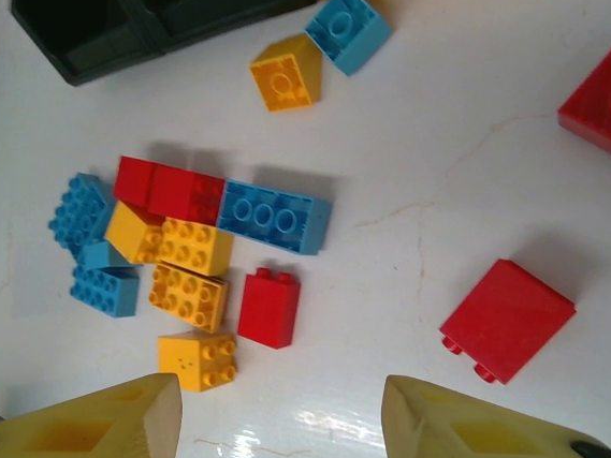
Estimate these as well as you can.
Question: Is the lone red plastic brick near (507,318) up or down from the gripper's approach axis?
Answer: The gripper should go down.

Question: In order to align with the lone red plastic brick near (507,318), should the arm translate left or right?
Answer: The lone red plastic brick near (507,318)? right.

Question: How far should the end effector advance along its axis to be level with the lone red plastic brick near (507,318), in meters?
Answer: Looks like 0.063 meters.

